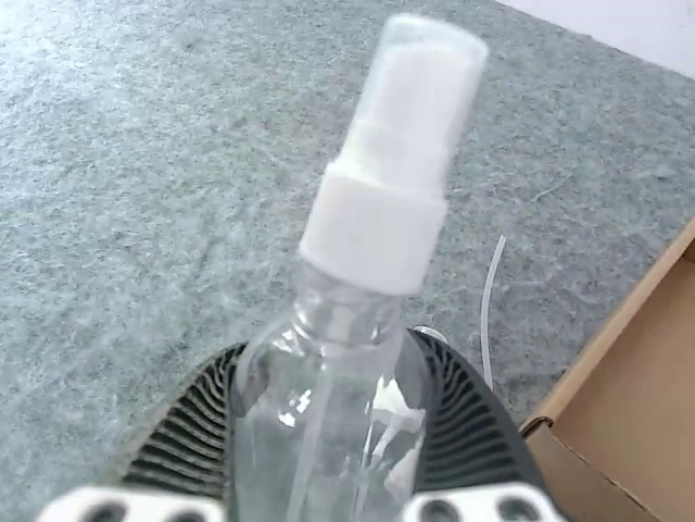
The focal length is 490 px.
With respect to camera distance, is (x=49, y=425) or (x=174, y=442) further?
(x=49, y=425)

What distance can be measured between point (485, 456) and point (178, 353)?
0.588ft

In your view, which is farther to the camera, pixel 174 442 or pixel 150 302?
pixel 150 302

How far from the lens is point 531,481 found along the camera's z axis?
81 mm

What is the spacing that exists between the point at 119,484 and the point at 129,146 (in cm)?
27.4

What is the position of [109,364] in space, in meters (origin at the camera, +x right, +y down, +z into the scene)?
(-0.116, 0.048, 0.229)

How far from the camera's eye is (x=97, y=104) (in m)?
0.34

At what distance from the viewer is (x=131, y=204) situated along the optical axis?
0.28 m

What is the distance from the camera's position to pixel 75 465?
0.20m

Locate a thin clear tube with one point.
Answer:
[484,310]

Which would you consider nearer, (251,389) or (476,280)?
(251,389)

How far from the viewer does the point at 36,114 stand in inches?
12.97

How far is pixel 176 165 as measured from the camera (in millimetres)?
299

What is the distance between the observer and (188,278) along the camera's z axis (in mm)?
256

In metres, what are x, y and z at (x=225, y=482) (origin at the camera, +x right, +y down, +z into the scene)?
(-0.023, 0.038, 0.084)

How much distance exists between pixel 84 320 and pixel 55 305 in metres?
0.02

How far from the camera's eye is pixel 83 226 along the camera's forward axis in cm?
27.2

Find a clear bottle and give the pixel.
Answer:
(316, 436)

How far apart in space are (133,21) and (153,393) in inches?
12.99
